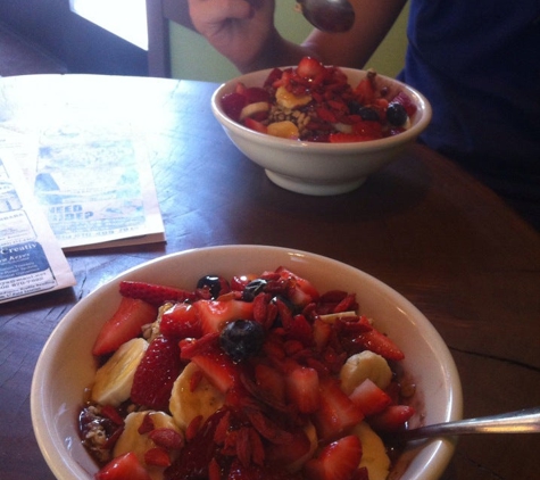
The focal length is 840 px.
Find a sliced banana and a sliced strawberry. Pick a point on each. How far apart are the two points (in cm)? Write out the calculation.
Sliced banana: pixel (193, 398), depth ≈ 36.8 cm
Sliced strawberry: pixel (155, 292), depth ≈ 40.7 cm
Gap in the image plane ≈ 4.9 cm
Depth gap = 40.7 − 36.8 = 3.9 cm
Distance = √(gap in the image plane² + depth gap²) = √(4.9² + 3.9²) = 6.3 cm
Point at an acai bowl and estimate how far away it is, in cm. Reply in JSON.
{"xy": [332, 110], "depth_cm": 56.5}
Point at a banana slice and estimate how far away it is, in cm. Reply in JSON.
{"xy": [118, 373], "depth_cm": 38.2}
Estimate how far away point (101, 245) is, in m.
0.506
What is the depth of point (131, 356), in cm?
38.7
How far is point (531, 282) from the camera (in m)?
0.492
